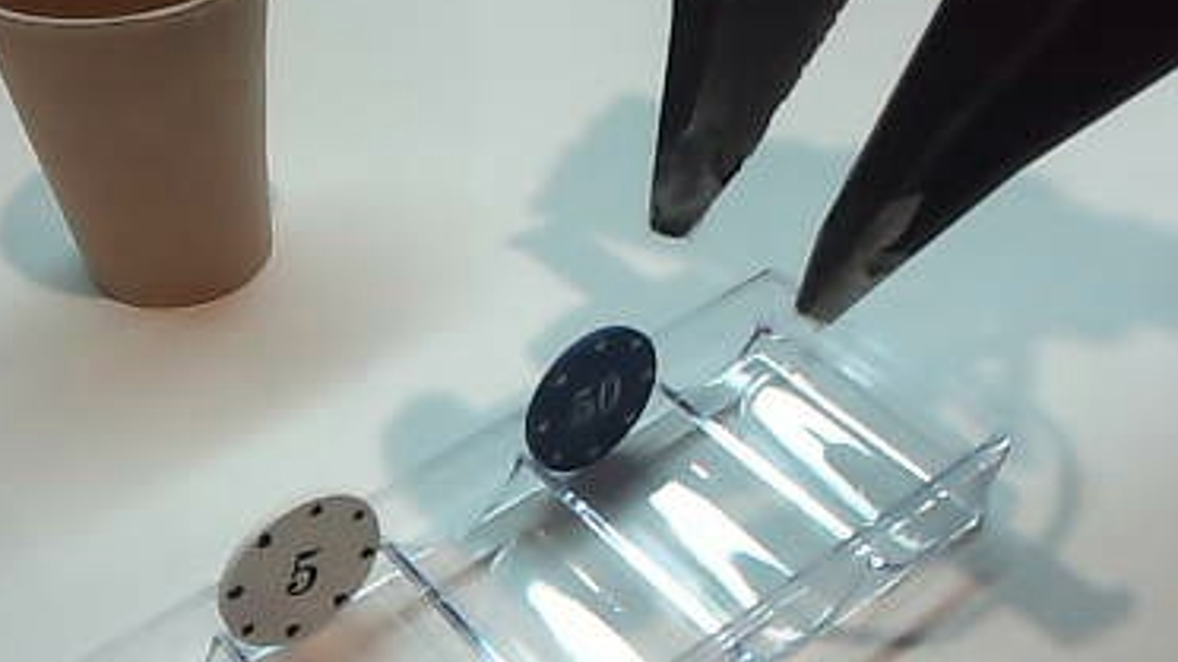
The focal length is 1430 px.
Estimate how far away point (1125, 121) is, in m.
0.445
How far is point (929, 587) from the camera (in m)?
0.316
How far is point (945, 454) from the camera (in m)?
0.345
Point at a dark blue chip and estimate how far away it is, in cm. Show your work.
Pixel: (590, 397)
Edge pixels: (534, 455), (648, 341)
Size in the image = sqrt((648 - 534)**2 + (455 - 341)**2) = 161 px
True size ~ 3.8 cm
Depth = focal length * true size / size in the image = 1430 * 3.8 / 161 = 33.8 cm
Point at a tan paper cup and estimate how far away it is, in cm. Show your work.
Pixel: (163, 33)
Edge pixels: (11, 95), (264, 95)
Size in the image = 264 - 11 = 253 px
True size ~ 6.1 cm
Depth = focal length * true size / size in the image = 1430 * 6.1 / 253 = 34.5 cm
